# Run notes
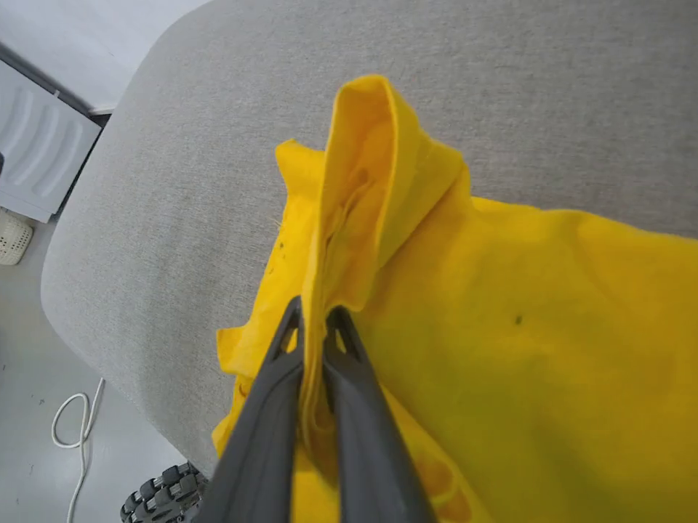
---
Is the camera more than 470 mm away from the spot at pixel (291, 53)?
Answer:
no
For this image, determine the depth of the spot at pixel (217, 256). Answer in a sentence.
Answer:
It's roughly 249 mm from the lens.
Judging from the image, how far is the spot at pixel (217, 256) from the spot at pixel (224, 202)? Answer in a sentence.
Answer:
My estimate is 42 mm.
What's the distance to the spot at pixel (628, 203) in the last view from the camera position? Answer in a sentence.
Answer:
That's 150 mm.
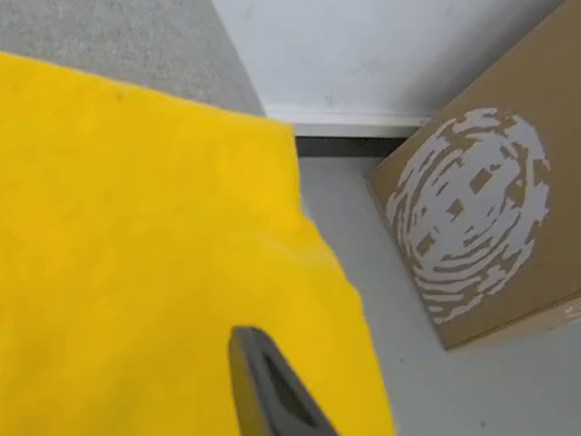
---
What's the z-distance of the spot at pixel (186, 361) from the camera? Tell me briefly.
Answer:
151 mm or so.
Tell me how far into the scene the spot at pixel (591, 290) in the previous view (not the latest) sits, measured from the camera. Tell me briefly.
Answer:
Around 131 mm.
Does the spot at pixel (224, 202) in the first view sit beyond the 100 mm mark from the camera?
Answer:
yes
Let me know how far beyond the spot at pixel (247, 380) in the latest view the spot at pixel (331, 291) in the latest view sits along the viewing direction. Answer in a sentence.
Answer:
That's about 114 mm.
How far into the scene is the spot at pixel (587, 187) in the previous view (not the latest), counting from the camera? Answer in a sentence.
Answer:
Its depth is about 158 mm.
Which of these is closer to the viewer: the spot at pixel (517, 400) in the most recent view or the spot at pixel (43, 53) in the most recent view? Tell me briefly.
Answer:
The spot at pixel (43, 53) in the most recent view.
